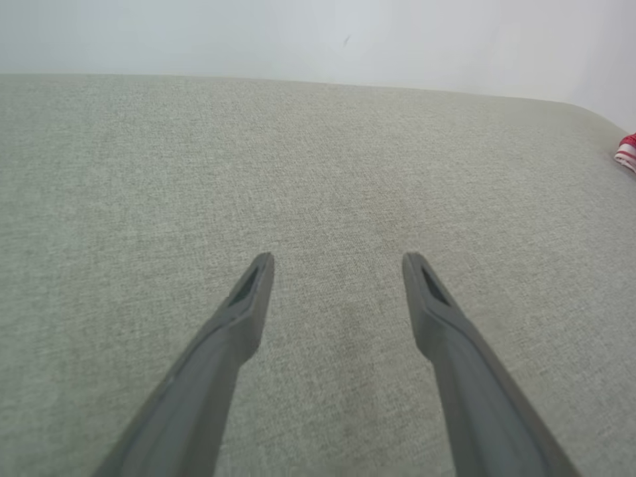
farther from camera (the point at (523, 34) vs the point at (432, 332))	the point at (523, 34)
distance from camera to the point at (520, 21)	50 centimetres
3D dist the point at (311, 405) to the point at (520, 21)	67 centimetres
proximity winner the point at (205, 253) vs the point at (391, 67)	the point at (205, 253)
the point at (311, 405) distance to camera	11 centimetres
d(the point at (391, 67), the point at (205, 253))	48 centimetres
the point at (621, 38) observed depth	60 centimetres
